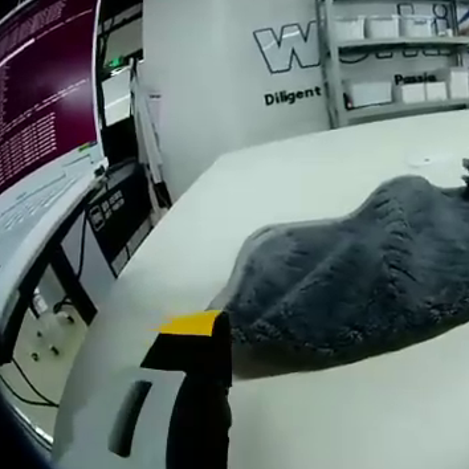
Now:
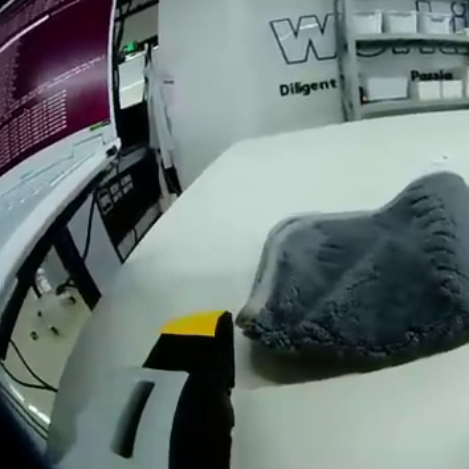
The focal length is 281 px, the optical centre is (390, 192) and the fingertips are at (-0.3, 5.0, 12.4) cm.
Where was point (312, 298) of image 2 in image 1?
[267, 299]
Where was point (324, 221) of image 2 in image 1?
[296, 228]
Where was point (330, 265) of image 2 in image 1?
[296, 269]
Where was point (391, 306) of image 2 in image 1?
[341, 305]
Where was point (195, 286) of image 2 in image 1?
[186, 295]
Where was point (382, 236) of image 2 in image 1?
[345, 239]
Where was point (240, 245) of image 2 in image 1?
[225, 254]
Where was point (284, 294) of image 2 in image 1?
[244, 296]
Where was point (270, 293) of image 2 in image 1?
[232, 295]
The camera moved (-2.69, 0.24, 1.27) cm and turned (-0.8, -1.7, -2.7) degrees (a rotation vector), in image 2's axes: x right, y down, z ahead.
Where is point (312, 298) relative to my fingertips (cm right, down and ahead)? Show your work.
Match in image 1: (267, 299)
Lens distortion: too large to triangulate
Depth by eye ≈ 14.9 cm
Right of the camera ≈ -4.5 cm
Down from the camera ≈ 6.1 cm
Offset = (right, down, depth) - fingertips = (-4.5, 6.1, 14.9) - (-0.3, 5.0, 12.4) = (-4.2, 1.1, 2.5) cm
Between the fingers? no
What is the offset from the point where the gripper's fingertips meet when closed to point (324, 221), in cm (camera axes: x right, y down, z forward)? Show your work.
Match in image 1: (296, 228)
Lens distortion: too large to triangulate
Depth by eye ≈ 26.9 cm
Right of the camera = (x - centre x) * depth / focal length = (324 - 390) * 26.9 / 281 = -6.3 cm
Down from the camera = (y - centre y) * depth / focal length = (221 - 192) * 26.9 / 281 = 2.8 cm
Offset = (right, down, depth) - fingertips = (-6.3, 2.8, 26.9) - (-0.3, 5.0, 12.4) = (-6.0, -2.2, 14.5) cm
Between the fingers? no
